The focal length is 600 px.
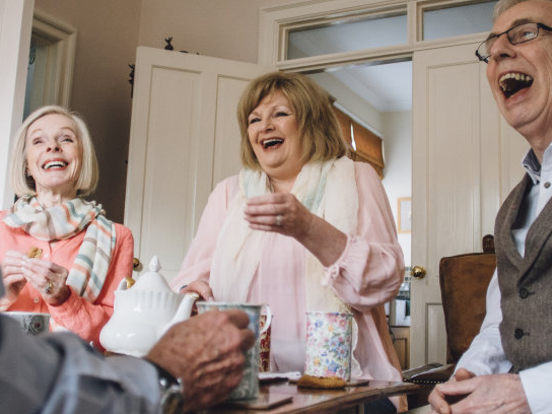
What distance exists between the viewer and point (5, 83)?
7.38 ft

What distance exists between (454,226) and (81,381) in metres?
3.27

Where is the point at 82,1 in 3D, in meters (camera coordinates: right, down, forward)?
(-1.31, -1.39, 4.10)

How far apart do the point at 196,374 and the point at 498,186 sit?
315cm

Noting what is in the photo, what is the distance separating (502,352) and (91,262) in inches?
47.9

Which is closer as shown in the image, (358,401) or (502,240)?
(358,401)

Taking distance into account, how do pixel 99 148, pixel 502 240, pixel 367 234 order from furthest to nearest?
pixel 99 148
pixel 367 234
pixel 502 240

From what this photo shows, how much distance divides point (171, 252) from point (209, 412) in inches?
120

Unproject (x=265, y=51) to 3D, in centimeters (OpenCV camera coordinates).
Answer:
(-7, -110, 427)

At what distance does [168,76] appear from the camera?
3.97 metres

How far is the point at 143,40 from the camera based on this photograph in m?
4.65

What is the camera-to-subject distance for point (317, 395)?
0.97 metres

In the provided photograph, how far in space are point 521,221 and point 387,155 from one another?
22.9 feet

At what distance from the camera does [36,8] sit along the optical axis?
3.70 m

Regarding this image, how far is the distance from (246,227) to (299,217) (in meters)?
0.39

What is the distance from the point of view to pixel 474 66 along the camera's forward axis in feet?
12.0

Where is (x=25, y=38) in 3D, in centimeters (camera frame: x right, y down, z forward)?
(-92, -62, 224)

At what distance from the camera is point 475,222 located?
3.52m

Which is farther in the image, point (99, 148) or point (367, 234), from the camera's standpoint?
point (99, 148)

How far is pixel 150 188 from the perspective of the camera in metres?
3.83

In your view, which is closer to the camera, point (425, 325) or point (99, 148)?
point (425, 325)

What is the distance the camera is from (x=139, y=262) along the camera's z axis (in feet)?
12.1

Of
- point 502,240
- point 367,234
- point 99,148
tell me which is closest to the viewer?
point 502,240
